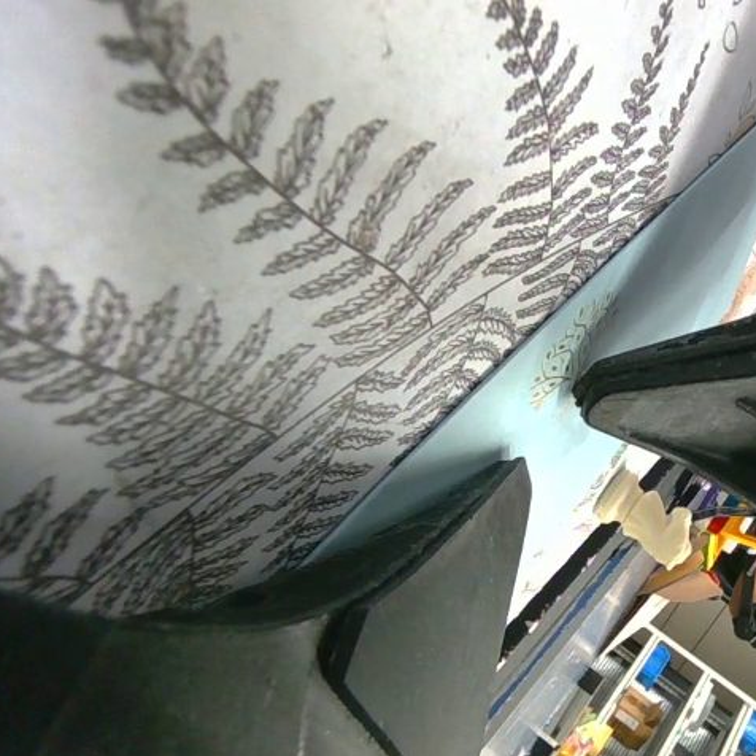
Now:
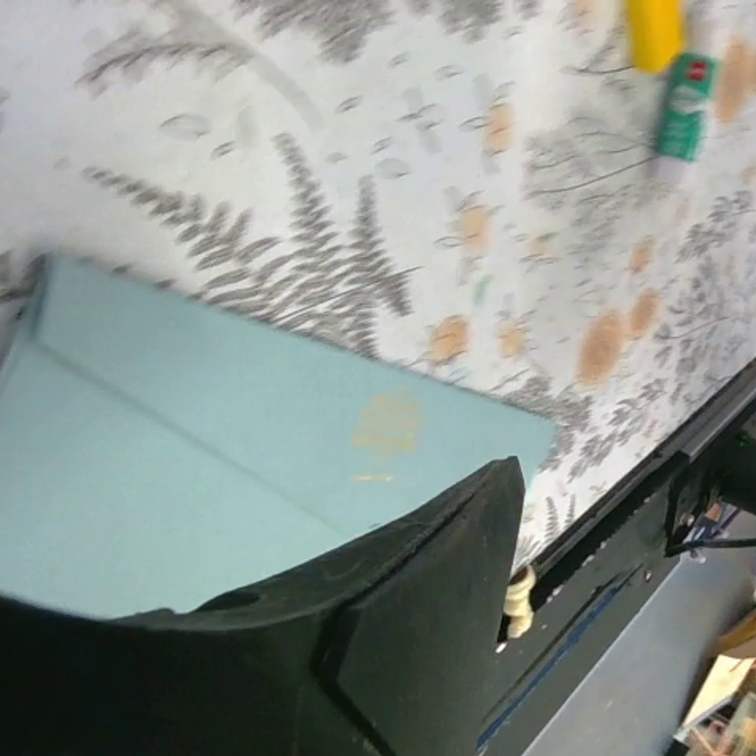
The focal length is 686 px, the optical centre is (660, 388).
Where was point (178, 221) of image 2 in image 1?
[519, 68]
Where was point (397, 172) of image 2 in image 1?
[728, 46]
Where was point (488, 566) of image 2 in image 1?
on the gripper
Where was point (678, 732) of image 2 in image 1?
[594, 663]
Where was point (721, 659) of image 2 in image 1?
[652, 599]
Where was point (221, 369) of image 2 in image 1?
[463, 336]
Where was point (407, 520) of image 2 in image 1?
on the gripper
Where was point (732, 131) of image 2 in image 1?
out of view
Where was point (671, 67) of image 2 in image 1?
out of view
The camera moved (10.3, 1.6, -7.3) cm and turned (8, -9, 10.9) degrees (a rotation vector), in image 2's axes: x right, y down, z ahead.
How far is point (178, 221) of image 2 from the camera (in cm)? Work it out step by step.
Same point in image 1: (519, 68)
Lens distortion: small
With the camera's turn undone = (519, 68) rotated by (-8, 9, -10.9) degrees = (588, 204)
Disparity in x = 588 - 178 = 410 px
Pixels from centre = 588 - 660 = -72 px
Depth = (focal length * move right - pixels from centre * move ahead) / disparity = (686 * 10.3 - (-72) * (-7.3)) / 410 = (7065.8 - 525.6) / 410 = 6540.2 / 410 = 16.0 cm
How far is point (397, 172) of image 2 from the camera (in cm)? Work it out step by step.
Same point in image 1: (728, 46)
Lens distortion: small
With the camera's turn undone = (728, 46) rotated by (-8, 9, -10.9) degrees = (776, 136)
Disparity in x = 776 - 397 = 379 px
Pixels from centre = 776 - 660 = 116 px
Depth = (focal length * move right - pixels from centre * move ahead) / disparity = (686 * 10.3 - 116 * (-7.3)) / 379 = (7065.8 - (-846.8)) / 379 = 7912.6 / 379 = 20.9 cm
